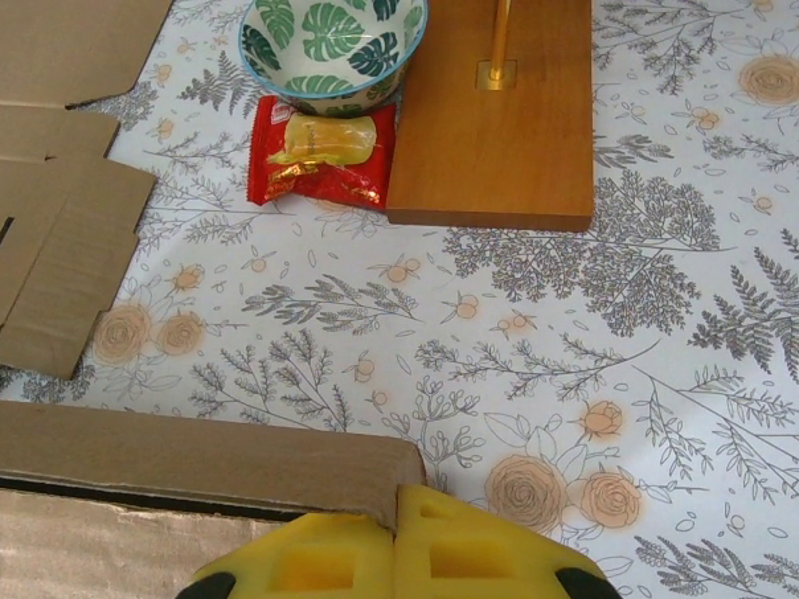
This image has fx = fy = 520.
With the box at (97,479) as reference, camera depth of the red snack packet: farther.
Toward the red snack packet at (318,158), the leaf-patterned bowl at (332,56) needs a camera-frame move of 0.4 cm left, 9.0 cm down and 4.9 cm back.
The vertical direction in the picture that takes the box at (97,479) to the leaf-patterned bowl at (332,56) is up.
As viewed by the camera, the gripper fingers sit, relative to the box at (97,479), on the right.
